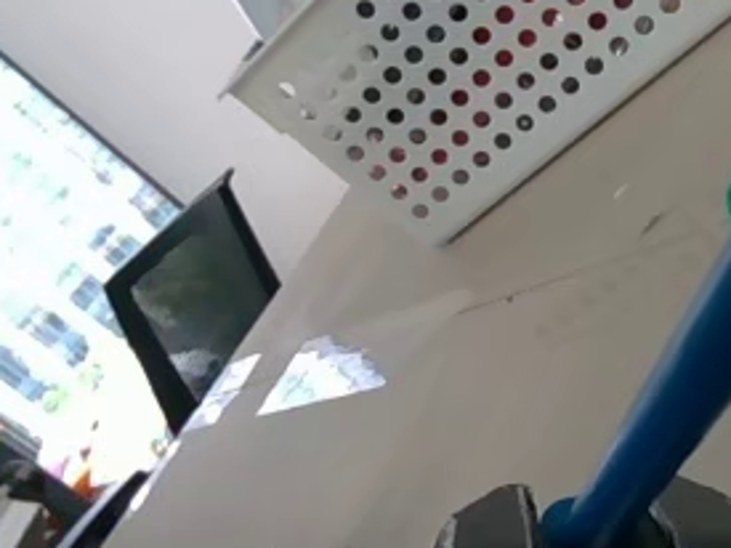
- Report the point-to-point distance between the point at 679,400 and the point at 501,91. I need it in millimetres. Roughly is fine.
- 442 mm.
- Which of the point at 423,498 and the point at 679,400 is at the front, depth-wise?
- The point at 679,400.
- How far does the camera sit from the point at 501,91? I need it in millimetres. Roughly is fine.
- 498 mm.
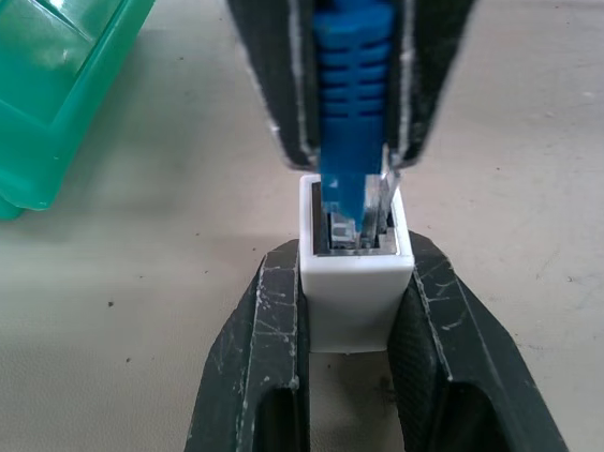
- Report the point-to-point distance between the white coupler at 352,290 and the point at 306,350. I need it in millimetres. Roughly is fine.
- 13 mm.
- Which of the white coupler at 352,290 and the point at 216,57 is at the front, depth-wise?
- The white coupler at 352,290.
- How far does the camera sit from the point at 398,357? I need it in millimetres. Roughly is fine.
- 76 mm.
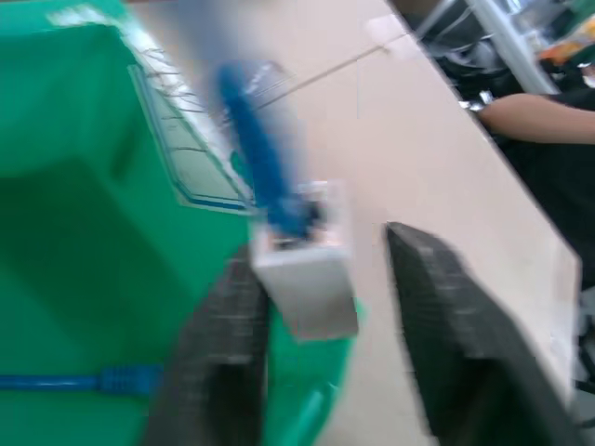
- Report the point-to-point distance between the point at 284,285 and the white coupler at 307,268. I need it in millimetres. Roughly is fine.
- 7 mm.
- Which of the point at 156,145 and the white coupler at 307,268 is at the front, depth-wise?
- The white coupler at 307,268.
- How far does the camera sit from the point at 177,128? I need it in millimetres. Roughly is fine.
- 143 mm.
